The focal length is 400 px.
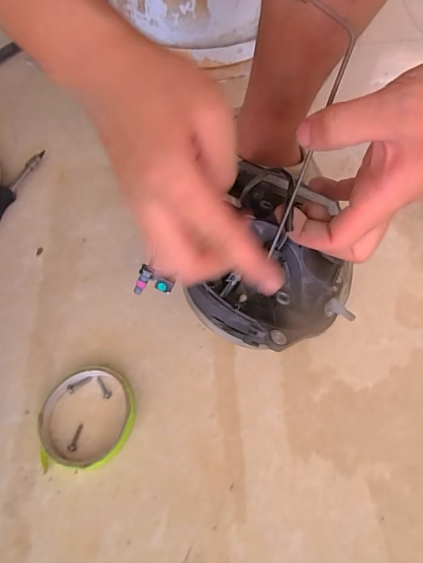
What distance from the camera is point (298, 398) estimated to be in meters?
0.38

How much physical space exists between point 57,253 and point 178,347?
18.1cm

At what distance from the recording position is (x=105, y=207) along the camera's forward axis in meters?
0.48

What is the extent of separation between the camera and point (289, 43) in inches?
10.81

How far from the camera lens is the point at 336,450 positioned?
355mm

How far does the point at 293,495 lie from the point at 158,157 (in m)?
0.30

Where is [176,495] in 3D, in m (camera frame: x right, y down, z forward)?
(-0.030, 0.182, 0.339)

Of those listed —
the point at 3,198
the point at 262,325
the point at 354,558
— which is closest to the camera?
the point at 262,325

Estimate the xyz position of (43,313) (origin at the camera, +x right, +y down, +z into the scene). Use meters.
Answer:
(-0.178, 0.034, 0.422)

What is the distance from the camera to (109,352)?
40.0 cm

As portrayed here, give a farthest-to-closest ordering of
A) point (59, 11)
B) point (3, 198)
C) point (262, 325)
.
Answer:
point (3, 198)
point (262, 325)
point (59, 11)

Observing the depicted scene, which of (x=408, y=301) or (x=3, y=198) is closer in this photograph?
(x=408, y=301)

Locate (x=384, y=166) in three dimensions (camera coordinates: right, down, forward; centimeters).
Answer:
(9.3, -6.2, 21.4)

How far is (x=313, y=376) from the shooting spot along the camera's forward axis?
0.39 metres

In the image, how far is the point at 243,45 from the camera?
0.56 meters

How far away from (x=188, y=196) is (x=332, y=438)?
0.908ft

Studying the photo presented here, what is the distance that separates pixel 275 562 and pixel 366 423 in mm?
140

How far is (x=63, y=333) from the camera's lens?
0.41 m

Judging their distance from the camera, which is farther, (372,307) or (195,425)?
(372,307)

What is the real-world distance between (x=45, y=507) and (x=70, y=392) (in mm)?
94

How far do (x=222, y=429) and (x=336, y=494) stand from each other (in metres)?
0.11

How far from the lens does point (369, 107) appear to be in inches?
7.60

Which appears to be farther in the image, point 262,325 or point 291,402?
point 291,402
